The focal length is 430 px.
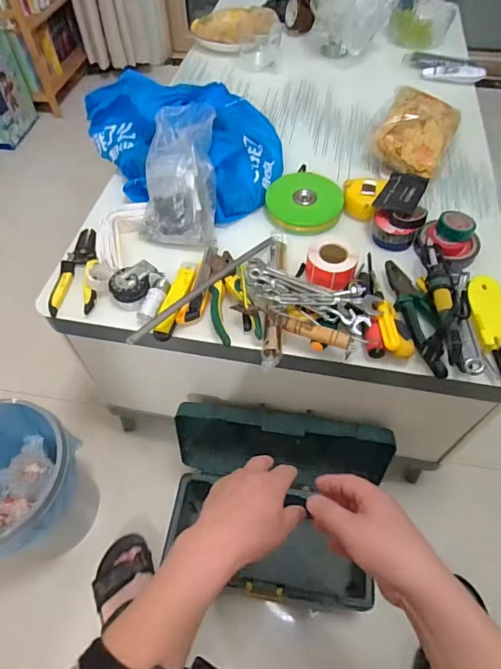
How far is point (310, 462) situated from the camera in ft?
2.457

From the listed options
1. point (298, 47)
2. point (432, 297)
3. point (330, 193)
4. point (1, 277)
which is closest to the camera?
point (432, 297)

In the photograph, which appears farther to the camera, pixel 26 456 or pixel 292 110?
pixel 292 110

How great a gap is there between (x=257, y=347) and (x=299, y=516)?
8.35 inches

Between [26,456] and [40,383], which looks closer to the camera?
[26,456]

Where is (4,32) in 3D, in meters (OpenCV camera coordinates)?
(-0.839, -1.030, 1.460)

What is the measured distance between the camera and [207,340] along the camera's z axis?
57.9 centimetres

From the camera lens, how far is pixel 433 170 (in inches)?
28.77

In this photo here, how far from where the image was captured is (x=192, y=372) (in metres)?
0.902

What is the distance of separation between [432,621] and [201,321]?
0.410m

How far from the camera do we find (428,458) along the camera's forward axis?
0.768 m

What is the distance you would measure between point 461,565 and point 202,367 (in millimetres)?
645

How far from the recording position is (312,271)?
0.625 meters

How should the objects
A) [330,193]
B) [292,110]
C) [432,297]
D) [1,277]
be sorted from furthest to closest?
[1,277] → [292,110] → [330,193] → [432,297]

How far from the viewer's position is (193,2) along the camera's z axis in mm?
2293

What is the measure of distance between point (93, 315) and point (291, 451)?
1.317ft

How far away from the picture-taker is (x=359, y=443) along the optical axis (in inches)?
27.63

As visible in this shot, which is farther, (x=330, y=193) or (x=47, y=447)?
(x=47, y=447)

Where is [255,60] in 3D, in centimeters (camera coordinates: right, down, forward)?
(1.1, -64.8, 101.3)

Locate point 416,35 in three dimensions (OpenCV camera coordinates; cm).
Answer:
(41.3, -74.0, 106.2)

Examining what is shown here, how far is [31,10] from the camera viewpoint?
1556 mm

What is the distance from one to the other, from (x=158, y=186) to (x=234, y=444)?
0.452 m

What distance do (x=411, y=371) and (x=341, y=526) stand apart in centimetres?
24.7
